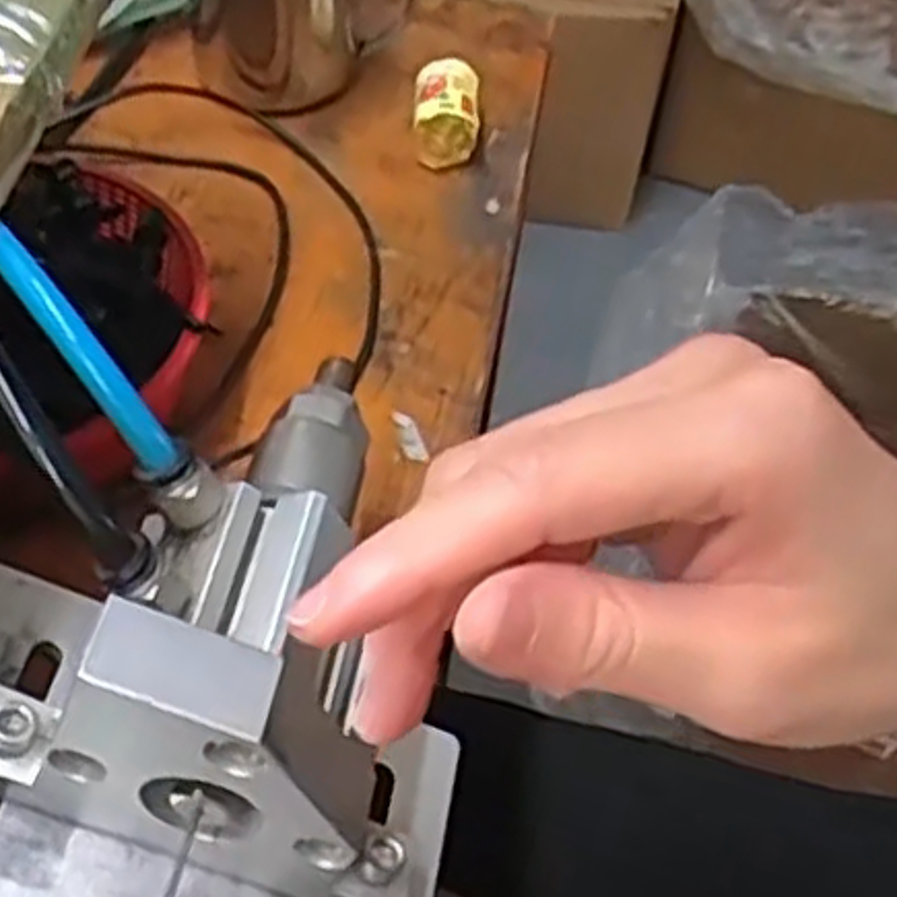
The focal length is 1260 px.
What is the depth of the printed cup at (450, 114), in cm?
48.4
